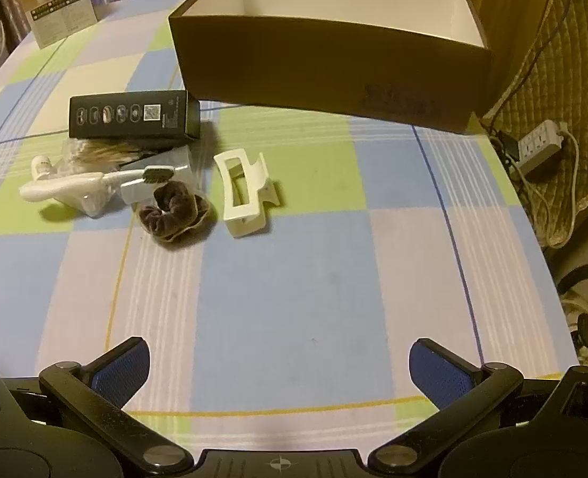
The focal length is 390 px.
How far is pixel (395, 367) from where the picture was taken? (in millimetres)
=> 278 millimetres
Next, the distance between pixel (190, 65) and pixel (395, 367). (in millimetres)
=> 388 millimetres
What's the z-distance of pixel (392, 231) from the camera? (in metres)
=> 0.351 metres
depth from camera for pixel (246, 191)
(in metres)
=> 0.379 metres
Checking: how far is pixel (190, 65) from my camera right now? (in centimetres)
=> 42.5 centimetres
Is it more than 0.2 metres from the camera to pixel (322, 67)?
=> yes
